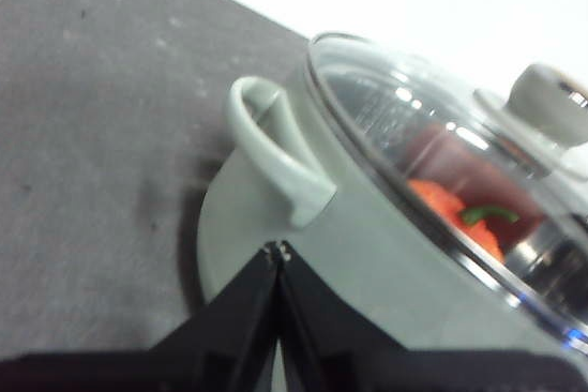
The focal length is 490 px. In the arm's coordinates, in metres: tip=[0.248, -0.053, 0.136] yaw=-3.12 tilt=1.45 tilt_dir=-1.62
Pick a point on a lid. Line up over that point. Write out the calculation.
Lid: at (481, 168)
Spot straight below the gripper: below the image
Error right in the image ≈ 0.154 m
Error up in the image ≈ 0.180 m
Image right, in the arm's axes = (cos(yaw), sin(yaw)) = (cos(-3.12), sin(-3.12)) = (-1.000, -0.022)
Image up, in the arm's axes = (-sin(yaw), cos(yaw)) = (0.022, -1.000)
Move = error right × image right + error up × image up = 0.154 × (-1.000, -0.022) + 0.180 × (0.022, -1.000) = (-0.150, -0.183) m
Goal = tip + move = (0.248, -0.053) + (-0.150, -0.183) = (0.098, -0.236) m
Length of the move = √((-0.150)² + (-0.183)²) = 0.237 m
Lined up before moving (within 0.02 m)? 0.237 ≥ 0.02, so no
